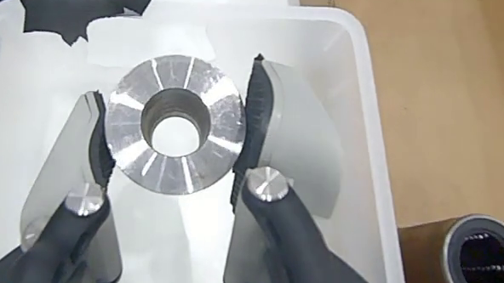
range to the silver metal bushing seen at column 160, row 78: 118 millimeters
the cylinder seen at column 474, row 252 camera distance: 209 millimeters
gripper opening for the silver metal bushing seen at column 160, row 78: 39 millimeters
the silver metal bushing seen at column 160, row 78 distance from the cylinder seen at column 474, row 252: 206 millimeters
